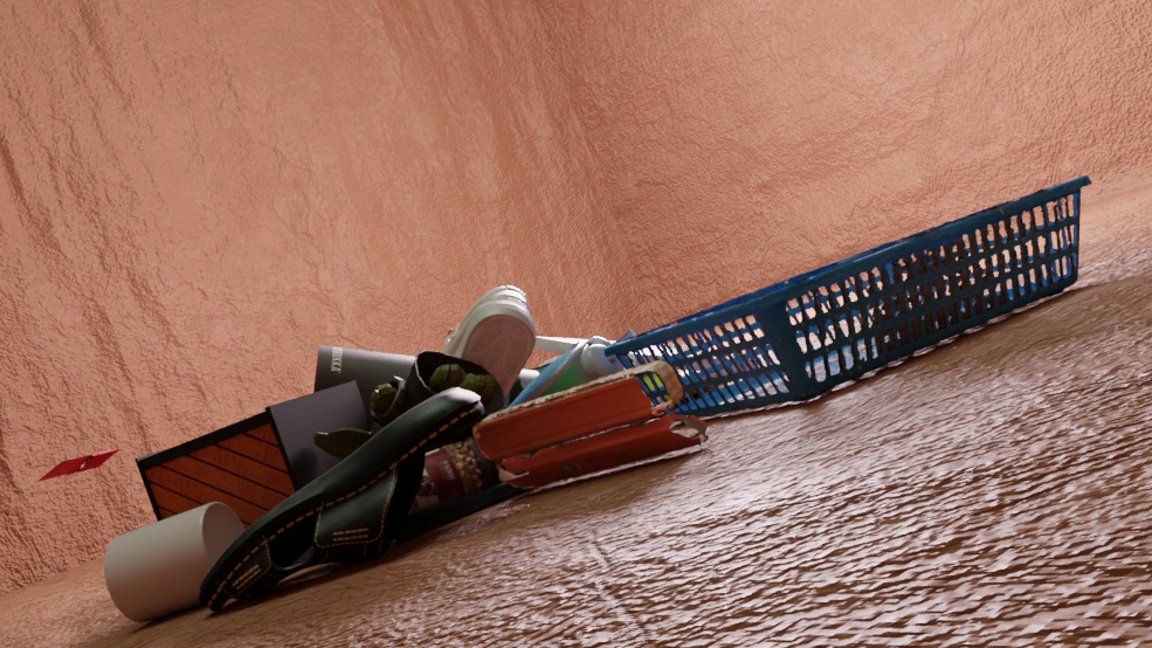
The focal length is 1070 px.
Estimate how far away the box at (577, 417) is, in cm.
80.1
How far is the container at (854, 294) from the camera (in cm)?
93.6
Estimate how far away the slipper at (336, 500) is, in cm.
81.3
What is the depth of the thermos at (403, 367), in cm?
113.9
